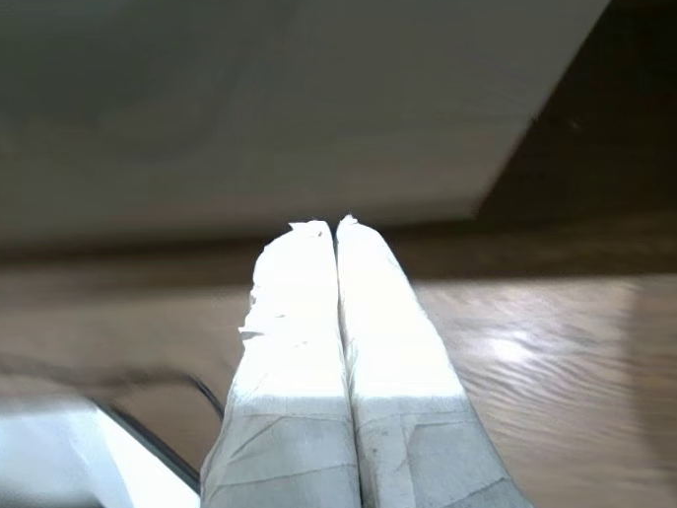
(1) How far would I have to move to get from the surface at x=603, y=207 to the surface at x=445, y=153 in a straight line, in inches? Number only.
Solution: 15.0
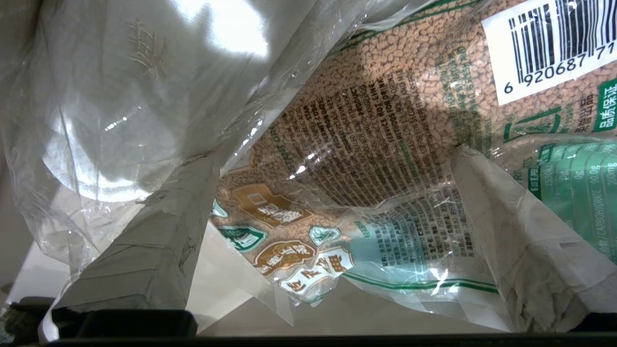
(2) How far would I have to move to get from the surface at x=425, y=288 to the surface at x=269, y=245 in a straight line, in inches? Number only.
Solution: 3.6
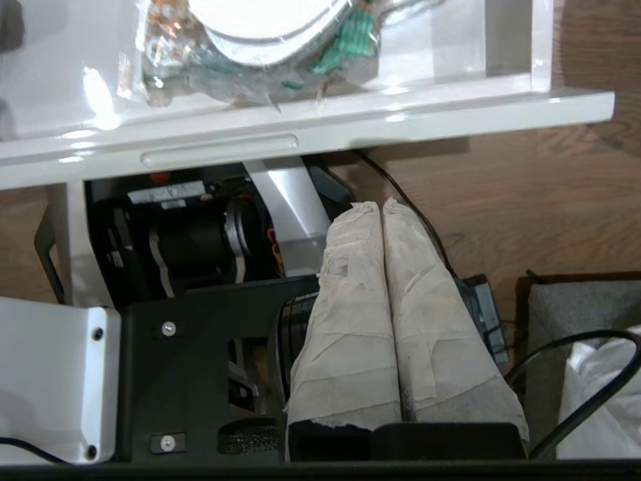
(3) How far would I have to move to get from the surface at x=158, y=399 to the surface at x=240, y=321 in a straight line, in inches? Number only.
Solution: 3.5
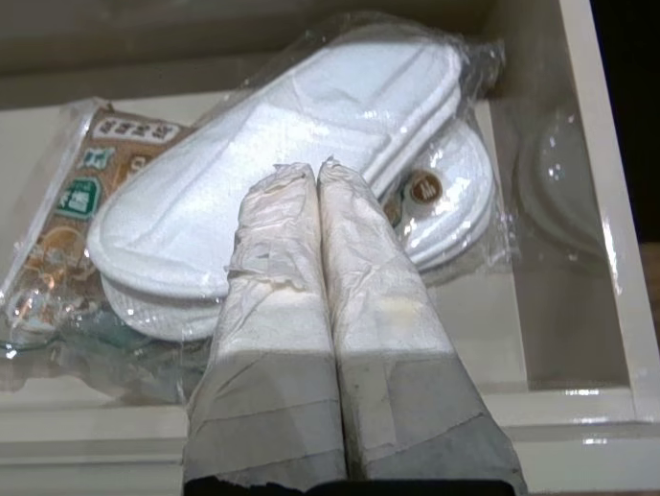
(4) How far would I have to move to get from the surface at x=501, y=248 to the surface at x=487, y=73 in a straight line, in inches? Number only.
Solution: 4.8
